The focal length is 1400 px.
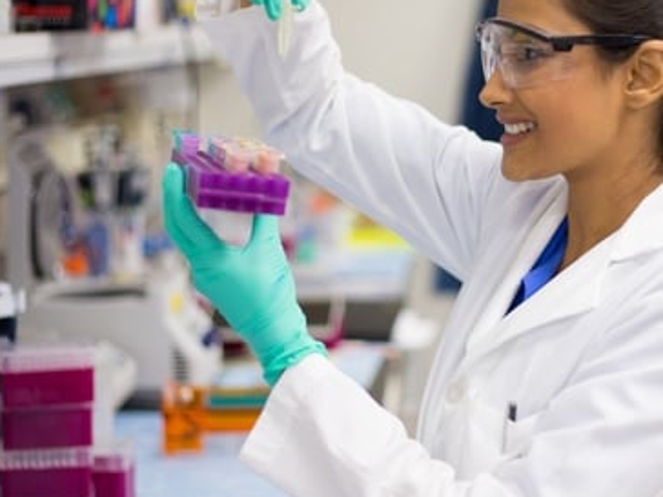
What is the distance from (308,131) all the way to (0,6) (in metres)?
0.46

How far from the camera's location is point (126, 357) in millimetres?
2769

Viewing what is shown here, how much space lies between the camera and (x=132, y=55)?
2756 millimetres

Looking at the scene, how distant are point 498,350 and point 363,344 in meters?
1.68

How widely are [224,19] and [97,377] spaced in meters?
0.61

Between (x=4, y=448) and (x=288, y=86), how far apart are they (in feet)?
2.09

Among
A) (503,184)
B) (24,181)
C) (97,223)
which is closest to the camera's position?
(503,184)

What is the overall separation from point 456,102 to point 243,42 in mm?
3165

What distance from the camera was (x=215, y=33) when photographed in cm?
200

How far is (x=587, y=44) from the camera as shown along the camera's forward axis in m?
1.61

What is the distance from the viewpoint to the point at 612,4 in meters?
1.62

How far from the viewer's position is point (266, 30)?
1941 mm

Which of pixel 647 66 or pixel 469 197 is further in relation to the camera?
pixel 469 197

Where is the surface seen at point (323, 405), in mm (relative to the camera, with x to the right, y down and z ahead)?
(-8, 167, 1506)

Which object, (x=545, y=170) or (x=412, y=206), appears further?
(x=412, y=206)

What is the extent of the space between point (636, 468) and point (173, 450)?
1.22 metres

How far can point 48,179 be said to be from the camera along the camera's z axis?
280 cm

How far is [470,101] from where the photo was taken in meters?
4.98

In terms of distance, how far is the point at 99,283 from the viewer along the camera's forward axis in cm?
297

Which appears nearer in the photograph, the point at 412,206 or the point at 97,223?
the point at 412,206

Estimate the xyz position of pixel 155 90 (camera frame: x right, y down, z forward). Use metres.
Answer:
(-0.53, -0.48, 4.24)

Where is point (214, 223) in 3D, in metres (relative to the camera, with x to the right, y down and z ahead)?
(-0.13, -0.03, 1.57)

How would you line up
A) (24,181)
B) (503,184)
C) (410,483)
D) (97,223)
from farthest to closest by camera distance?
(97,223) > (24,181) > (503,184) > (410,483)
